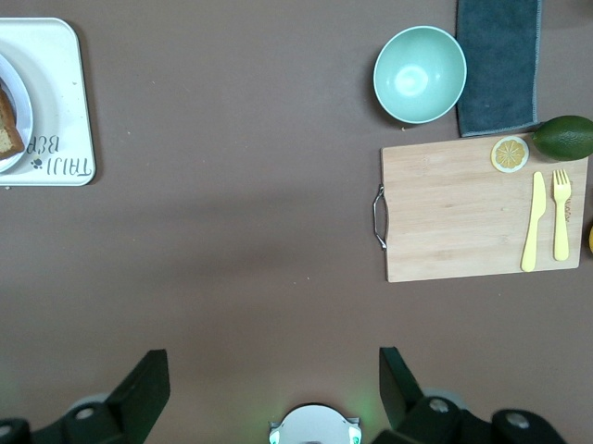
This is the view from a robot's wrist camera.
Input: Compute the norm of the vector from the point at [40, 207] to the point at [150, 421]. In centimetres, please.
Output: Around 66.2 cm.
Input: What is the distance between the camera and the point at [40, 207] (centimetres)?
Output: Estimated at 64.1 cm.
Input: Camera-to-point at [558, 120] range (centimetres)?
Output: The camera is 52.1 cm from the point at [558, 120].
